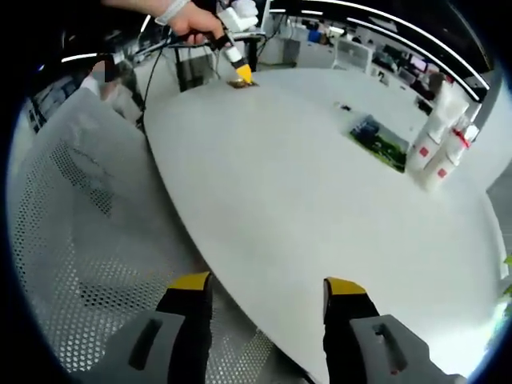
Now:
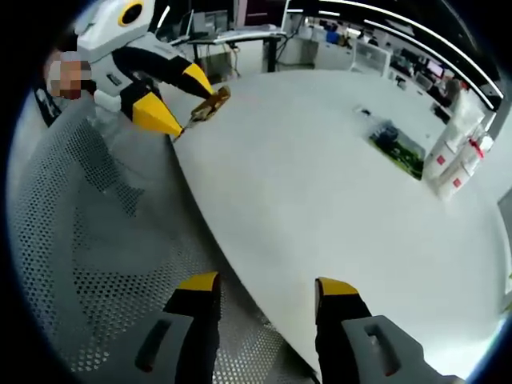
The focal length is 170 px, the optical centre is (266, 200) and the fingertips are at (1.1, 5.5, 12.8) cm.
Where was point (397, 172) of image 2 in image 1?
[380, 166]
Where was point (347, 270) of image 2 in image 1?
[343, 266]
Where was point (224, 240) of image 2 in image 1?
[207, 245]
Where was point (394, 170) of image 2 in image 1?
[377, 165]
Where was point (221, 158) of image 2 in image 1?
[199, 162]
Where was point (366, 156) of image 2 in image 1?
[349, 152]
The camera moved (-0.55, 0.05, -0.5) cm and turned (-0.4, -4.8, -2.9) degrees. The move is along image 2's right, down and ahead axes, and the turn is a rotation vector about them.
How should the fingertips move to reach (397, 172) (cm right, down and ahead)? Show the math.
Match in image 1: (380, 166)
Lens distortion: too large to triangulate
Estimated depth: about 20.2 cm
Right of the camera: about 20.1 cm
Down from the camera: about -4.3 cm
From the fingertips = (right, down, depth) - fingertips = (20.1, -4.3, 20.2) - (1.1, 5.5, 12.8) = (19.0, -9.8, 7.4) cm
Is that point where the fingertips would close? no
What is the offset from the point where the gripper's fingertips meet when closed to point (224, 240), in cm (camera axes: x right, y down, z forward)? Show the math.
Match in image 1: (207, 245)
Lens distortion: small
With the camera's turn undone = (207, 245) rotated by (0.4, 4.8, 2.9) degrees = (221, 240)
Disparity in x = 221 - 224 = -3 px, too small to triangulate
Estimated depth: about 14.7 cm
Right of the camera: about -3.8 cm
Down from the camera: about 3.6 cm
From the fingertips = (right, down, depth) - fingertips = (-3.8, 3.6, 14.7) - (1.1, 5.5, 12.8) = (-4.9, -1.9, 1.9) cm
Is that point where the fingertips would close? no
